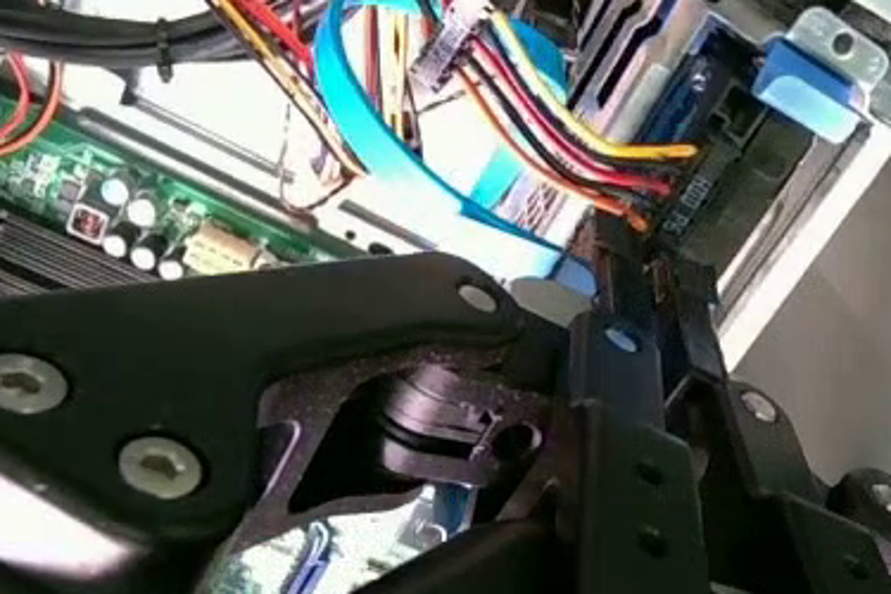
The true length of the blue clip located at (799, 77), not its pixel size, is 2 cm.
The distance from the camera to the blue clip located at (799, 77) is 15 cm.
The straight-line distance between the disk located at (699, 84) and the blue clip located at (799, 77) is 2 cm.
